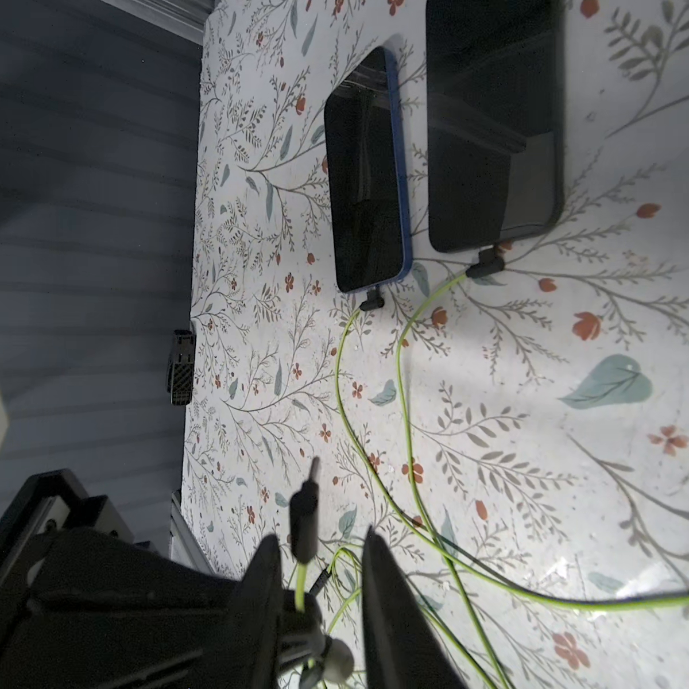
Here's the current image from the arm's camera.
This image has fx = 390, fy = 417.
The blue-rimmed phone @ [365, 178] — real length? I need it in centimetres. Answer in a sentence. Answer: End to end, the blue-rimmed phone @ [365, 178] spans about 14.8 cm.
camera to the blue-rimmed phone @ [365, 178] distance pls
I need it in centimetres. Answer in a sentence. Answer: Looking through the camera, the blue-rimmed phone @ [365, 178] is about 27.0 cm away.
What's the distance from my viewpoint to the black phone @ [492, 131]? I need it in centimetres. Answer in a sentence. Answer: From the lens, the black phone @ [492, 131] is about 19.7 cm away.
